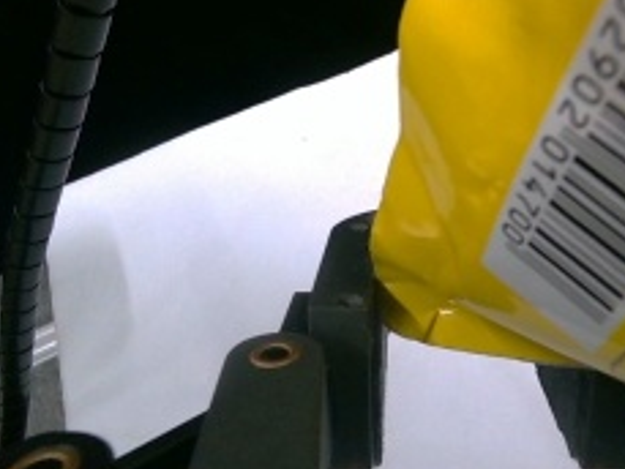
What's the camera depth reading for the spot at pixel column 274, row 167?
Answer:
0.364 m.
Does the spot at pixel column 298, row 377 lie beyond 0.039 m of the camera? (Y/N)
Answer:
Y.
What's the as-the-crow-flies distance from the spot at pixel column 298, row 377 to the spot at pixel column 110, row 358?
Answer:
0.248 m.
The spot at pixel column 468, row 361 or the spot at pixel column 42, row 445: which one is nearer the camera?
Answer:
The spot at pixel column 42, row 445.
